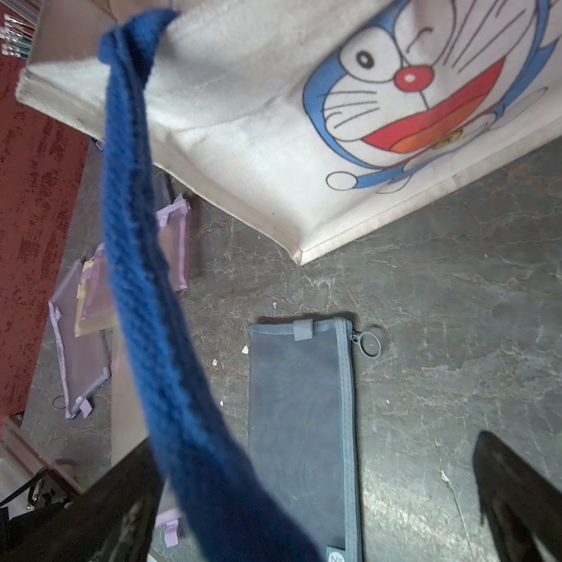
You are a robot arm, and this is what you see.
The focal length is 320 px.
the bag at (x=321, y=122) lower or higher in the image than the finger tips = higher
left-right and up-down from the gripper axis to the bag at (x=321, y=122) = right 0.2 centimetres, up 8.1 centimetres
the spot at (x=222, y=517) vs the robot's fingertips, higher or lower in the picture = lower
